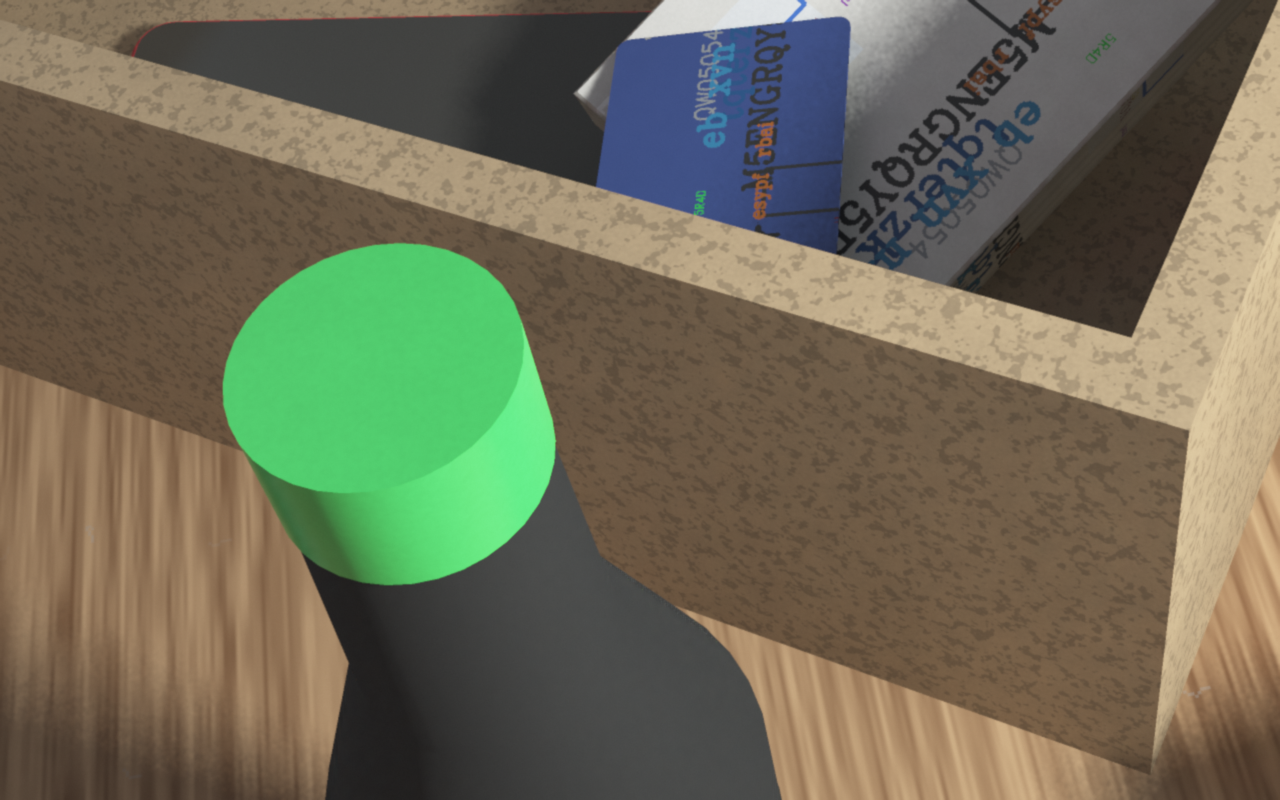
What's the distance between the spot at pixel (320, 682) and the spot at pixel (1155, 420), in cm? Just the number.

20.7

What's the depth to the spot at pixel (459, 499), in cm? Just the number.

20.3

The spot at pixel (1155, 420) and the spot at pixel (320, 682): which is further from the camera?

spot at pixel (320, 682)

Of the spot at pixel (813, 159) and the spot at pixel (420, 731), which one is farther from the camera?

spot at pixel (813, 159)

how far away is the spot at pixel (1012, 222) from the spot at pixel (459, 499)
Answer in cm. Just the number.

27.7

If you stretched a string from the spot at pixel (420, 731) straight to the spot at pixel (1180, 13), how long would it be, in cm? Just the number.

28.7

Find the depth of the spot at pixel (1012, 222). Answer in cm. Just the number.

45.8

